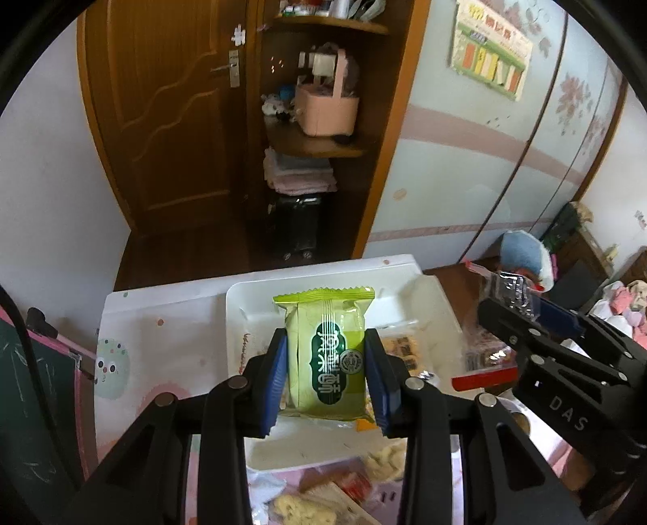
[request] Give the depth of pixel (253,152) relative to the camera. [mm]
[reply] 1149 mm
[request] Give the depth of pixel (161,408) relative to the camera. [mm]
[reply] 57 mm
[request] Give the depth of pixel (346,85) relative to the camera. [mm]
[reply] 639 mm
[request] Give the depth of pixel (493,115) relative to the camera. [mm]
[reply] 596 mm
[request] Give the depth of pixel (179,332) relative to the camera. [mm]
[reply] 358 mm
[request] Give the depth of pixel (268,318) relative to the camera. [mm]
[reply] 388 mm
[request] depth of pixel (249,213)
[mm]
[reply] 1465 mm
